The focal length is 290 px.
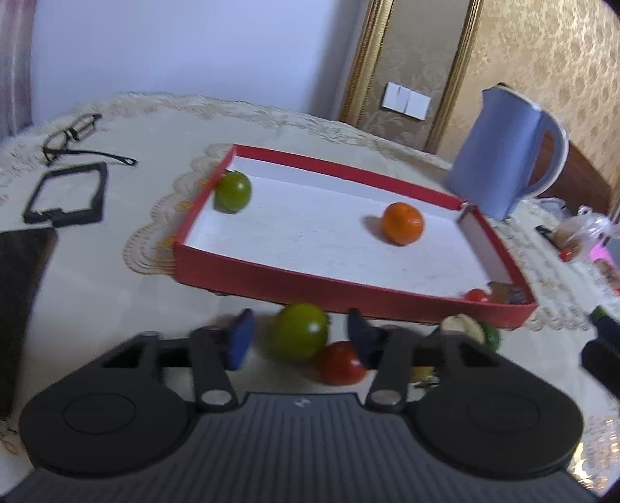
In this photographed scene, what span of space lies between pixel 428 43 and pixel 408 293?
3.139 ft

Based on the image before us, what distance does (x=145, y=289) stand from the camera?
16.9 cm

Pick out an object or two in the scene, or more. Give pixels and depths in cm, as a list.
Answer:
- blue kettle [503, 151]: 38.4 cm
- green fruit [299, 335]: 14.3 cm
- red tomato [341, 363]: 14.1 cm
- red tray [271, 276]: 17.0 cm

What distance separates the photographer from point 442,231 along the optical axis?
1.077 feet

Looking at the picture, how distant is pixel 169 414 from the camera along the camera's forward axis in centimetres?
5.0

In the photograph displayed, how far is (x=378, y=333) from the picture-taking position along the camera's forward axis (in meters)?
0.105

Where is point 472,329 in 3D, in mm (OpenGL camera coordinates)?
(116, -58, -165)

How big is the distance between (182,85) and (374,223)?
0.847 m

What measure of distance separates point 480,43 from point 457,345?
4.003 ft

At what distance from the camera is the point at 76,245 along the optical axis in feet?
0.588

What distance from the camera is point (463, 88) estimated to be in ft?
2.820

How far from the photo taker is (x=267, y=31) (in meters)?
0.731

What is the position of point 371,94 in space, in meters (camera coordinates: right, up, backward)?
(0.226, 0.486, -0.825)

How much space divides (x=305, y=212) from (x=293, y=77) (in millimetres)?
769

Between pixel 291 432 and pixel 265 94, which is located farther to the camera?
pixel 265 94

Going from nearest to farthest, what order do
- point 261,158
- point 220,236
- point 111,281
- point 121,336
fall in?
point 121,336
point 111,281
point 220,236
point 261,158

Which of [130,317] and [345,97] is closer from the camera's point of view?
[130,317]

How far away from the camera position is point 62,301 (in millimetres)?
139
